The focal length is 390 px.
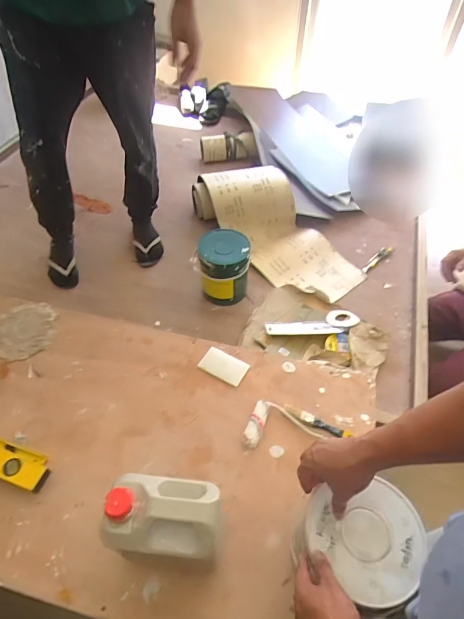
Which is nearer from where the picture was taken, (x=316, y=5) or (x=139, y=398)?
(x=139, y=398)

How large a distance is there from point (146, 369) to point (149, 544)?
470mm

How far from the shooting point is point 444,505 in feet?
3.52

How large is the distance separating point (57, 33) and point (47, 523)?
42.93 inches

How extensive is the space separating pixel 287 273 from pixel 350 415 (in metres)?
0.66

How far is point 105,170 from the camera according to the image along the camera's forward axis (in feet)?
5.90

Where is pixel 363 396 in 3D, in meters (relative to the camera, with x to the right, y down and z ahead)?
(0.321, 0.213, 0.946)

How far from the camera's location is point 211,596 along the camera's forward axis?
69.3cm

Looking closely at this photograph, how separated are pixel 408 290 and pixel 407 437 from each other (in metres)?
1.11

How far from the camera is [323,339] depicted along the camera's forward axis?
48.37 inches

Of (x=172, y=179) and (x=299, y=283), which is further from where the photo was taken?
(x=172, y=179)

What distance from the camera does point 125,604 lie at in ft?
2.24

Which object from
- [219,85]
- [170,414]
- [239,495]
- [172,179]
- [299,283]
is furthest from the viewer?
[219,85]

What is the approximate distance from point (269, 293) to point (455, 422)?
100.2cm

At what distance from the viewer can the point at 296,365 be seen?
100.4 cm

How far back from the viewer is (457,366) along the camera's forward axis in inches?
53.97

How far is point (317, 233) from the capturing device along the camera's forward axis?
157.1 centimetres

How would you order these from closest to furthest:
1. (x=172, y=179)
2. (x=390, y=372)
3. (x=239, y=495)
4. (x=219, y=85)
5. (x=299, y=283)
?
(x=239, y=495) < (x=390, y=372) < (x=299, y=283) < (x=172, y=179) < (x=219, y=85)

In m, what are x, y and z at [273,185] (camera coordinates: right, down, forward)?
(0.161, -0.479, 1.491)

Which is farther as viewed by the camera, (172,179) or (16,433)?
(172,179)

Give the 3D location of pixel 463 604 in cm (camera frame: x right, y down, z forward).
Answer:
(17.5, 22.4, 29.3)

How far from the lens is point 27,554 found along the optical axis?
733mm

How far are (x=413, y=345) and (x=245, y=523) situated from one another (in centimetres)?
78.2
